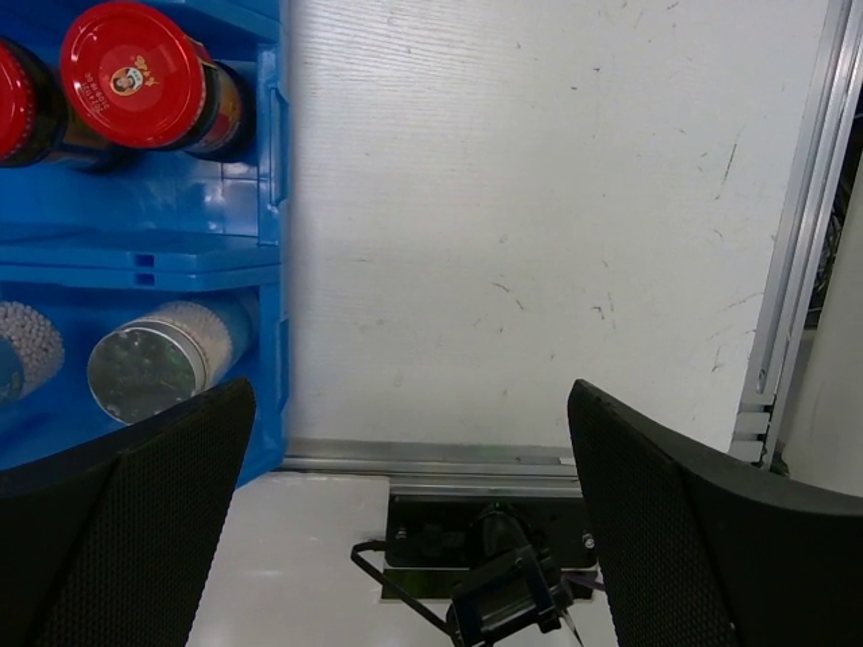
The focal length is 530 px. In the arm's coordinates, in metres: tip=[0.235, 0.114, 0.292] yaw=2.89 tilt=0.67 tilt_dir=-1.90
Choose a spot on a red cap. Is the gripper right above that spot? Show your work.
Red cap: at (130, 66)
Going straight down, the gripper lands at: (404, 273)
Gap right in the picture ≈ -0.132 m
Gap up in the picture ≈ 0.117 m
Picture right, in the arm's axes = (cos(yaw), sin(yaw)) = (cos(2.89), sin(2.89)) = (-0.969, 0.249)
Picture up, in the arm's axes = (-sin(yaw), cos(yaw)) = (-0.249, -0.969)
Move = gap right × picture right + gap up × picture up = -0.132 × (-0.969, 0.249) + 0.117 × (-0.249, -0.969) = (0.099, -0.146) m
New position = tip + move = (0.235, 0.114) + (0.099, -0.146) = (0.334, -0.032) m
Distance to move = √(0.099² + (-0.146)²) = 0.176 m
Lined up (within 0.02 m)? 0.176 ≥ 0.02, so no
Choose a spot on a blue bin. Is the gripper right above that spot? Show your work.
Blue bin: at (97, 248)
Going straight down, the gripper lands at: (404, 273)
Gap right in the picture ≈ -0.176 m
Gap up in the picture ≈ 0.027 m
Picture right, in the arm's axes = (cos(yaw), sin(yaw)) = (cos(2.89), sin(2.89)) = (-0.969, 0.249)
Picture up, in the arm's axes = (-sin(yaw), cos(yaw)) = (-0.249, -0.969)
Move = gap right × picture right + gap up × picture up = -0.176 × (-0.969, 0.249) + 0.027 × (-0.249, -0.969) = (0.164, -0.070) m
New position = tip + move = (0.235, 0.114) + (0.164, -0.070) = (0.399, 0.044) m
Distance to move = √(0.164² + (-0.070)²) = 0.178 m
Lined up (within 0.02 m)? 0.178 ≥ 0.02, so no
